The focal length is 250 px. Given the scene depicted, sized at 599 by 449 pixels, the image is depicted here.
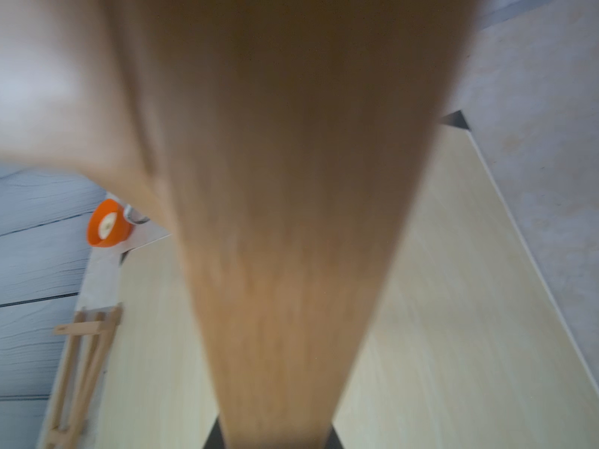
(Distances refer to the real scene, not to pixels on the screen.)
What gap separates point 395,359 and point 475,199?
0.194m

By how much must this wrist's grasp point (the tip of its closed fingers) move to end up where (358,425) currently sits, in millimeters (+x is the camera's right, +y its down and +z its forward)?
(75, 158, 190)

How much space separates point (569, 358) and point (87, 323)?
2.318ft

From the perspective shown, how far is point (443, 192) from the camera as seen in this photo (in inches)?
12.92

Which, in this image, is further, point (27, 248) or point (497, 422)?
point (27, 248)

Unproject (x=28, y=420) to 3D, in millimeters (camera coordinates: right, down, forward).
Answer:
(-624, 418, 491)

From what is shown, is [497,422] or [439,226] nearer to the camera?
[497,422]

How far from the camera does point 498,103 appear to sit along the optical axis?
34.3cm

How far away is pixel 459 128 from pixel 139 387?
630 mm

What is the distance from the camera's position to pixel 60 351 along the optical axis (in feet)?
1.816

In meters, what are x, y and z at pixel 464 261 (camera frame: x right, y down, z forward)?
(0.181, 0.039, 0.297)

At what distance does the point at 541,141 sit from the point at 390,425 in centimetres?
33.5

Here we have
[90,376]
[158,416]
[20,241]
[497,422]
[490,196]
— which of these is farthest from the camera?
[20,241]

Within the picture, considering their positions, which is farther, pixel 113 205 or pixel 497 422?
pixel 113 205

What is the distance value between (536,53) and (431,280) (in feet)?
0.947

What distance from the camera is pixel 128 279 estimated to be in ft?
1.691

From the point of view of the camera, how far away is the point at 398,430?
269 mm

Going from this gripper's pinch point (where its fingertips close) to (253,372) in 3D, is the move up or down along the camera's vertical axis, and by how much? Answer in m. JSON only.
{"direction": "up", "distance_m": 0.028}

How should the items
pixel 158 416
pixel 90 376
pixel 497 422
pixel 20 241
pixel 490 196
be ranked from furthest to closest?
pixel 20 241, pixel 90 376, pixel 158 416, pixel 490 196, pixel 497 422

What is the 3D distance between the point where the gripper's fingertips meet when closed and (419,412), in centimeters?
25.6

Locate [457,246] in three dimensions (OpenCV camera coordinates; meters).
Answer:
(0.177, 0.025, 0.304)

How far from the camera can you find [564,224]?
0.280 meters

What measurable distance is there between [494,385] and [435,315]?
0.073 meters

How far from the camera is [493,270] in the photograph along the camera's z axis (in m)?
0.285

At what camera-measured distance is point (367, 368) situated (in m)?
0.297

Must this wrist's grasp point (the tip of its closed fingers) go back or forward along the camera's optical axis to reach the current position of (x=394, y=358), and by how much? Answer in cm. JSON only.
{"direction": "forward", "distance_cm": 20.0}

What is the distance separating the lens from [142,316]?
0.465 metres
